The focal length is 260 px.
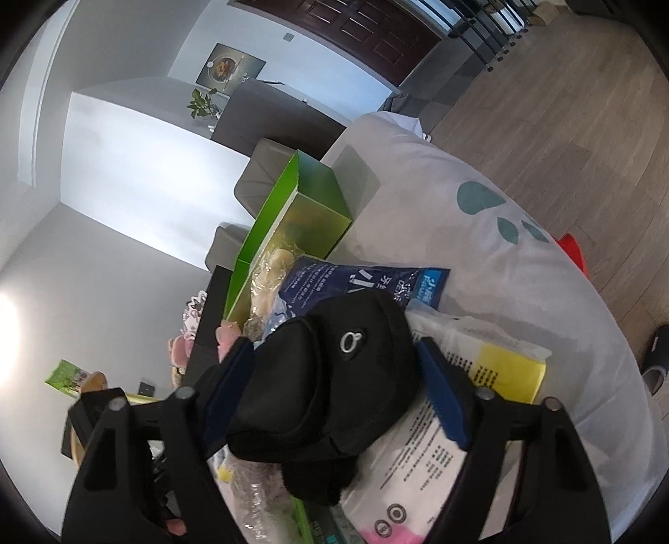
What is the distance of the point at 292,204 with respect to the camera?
10.18 inches

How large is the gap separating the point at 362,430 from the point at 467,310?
8.3 centimetres

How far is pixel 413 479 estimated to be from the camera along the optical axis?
8.7 centimetres

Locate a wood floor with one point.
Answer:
[564, 104]

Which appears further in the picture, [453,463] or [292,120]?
[292,120]

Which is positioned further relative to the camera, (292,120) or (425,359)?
(292,120)

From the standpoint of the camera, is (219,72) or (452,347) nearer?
(452,347)

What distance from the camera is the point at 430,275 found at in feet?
0.524

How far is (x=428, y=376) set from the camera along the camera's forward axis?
0.307ft

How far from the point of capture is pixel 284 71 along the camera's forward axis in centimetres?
194.5

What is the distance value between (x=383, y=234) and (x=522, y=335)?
0.154 m

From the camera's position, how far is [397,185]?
0.235 meters

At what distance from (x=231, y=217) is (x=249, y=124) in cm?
57.5

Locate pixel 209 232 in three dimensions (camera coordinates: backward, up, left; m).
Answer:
(-1.475, 0.258, 0.803)

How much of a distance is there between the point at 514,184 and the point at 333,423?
3.785ft

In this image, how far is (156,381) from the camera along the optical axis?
0.980 m

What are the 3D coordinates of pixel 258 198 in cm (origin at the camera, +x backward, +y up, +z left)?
(-126.7, 39.1, 41.0)

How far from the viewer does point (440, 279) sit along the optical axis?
0.152m
